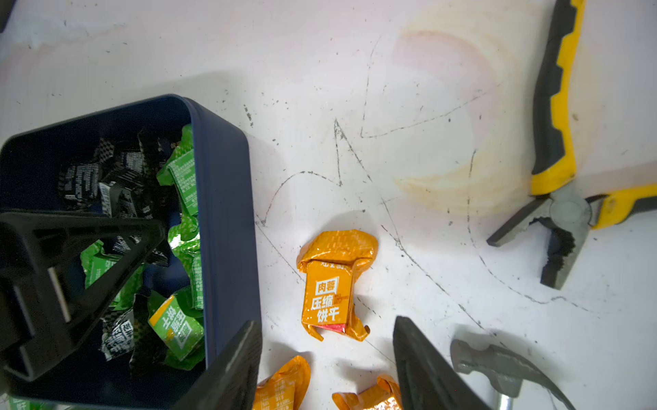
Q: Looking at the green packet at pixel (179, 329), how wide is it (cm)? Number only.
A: 2.9
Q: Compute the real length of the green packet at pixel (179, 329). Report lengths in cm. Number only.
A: 4.3
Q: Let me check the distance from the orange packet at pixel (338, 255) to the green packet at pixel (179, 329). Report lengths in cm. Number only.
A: 14.0
